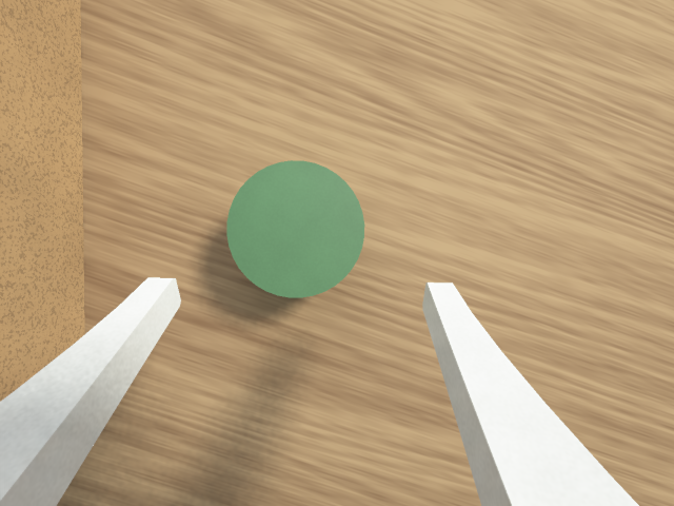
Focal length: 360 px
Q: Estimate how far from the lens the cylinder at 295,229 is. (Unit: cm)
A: 14 cm
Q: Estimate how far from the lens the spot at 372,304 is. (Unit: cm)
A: 18 cm
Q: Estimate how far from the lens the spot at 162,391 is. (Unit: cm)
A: 18 cm
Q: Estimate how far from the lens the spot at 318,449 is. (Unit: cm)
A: 18 cm
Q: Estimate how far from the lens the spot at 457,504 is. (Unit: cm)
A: 18 cm
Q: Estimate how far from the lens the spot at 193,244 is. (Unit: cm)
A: 18 cm
